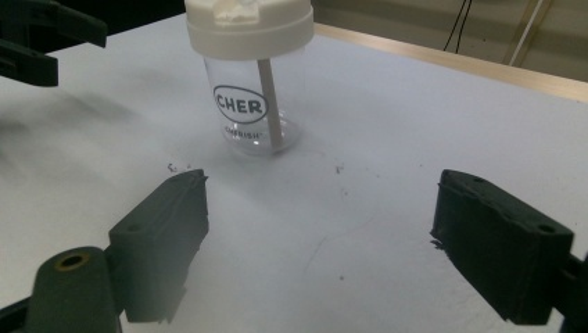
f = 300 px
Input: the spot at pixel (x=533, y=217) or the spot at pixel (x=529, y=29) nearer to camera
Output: the spot at pixel (x=533, y=217)
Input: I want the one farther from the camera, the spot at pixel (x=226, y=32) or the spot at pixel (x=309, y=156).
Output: the spot at pixel (x=309, y=156)
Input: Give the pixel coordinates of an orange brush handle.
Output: I don't see an orange brush handle.
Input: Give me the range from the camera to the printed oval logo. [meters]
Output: 0.206 m
